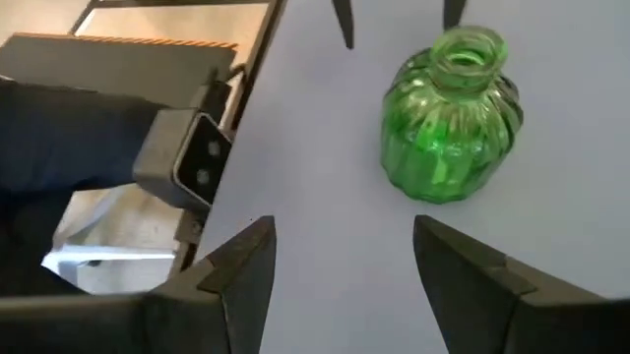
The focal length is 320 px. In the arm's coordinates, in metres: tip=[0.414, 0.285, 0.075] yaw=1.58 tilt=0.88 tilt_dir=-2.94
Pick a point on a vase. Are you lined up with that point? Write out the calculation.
Vase: at (450, 117)
Spot straight below the gripper: (363, 275)
Offset right in the picture ≈ 0.045 m
Offset up in the picture ≈ 0.051 m
Picture right, in the arm's axes = (cos(yaw), sin(yaw)) = (cos(1.58), sin(1.58)) = (-0.009, 1.000)
Picture up, in the arm's axes = (-sin(yaw), cos(yaw)) = (-1.000, -0.009)
Move = offset right × picture right + offset up × picture up = 0.045 × (-0.009, 1.000) + 0.051 × (-1.000, -0.009) = (-0.051, 0.045) m
New position = tip + move = (0.414, 0.285) + (-0.051, 0.045) = (0.363, 0.330) m
Distance to move = √((-0.051)² + 0.045²) = 0.068 m
Lined up (within 0.02 m)? 0.068 ≥ 0.02, so no
